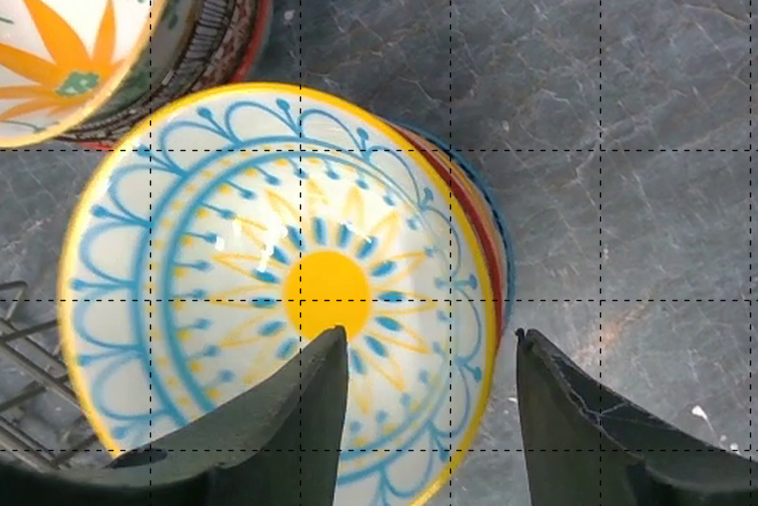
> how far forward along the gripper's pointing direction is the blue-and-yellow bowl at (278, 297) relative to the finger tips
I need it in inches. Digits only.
1.5
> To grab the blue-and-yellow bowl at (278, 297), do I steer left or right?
left
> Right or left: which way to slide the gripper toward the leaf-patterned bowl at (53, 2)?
left
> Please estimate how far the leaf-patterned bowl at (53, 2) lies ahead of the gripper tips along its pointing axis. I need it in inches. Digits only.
5.2
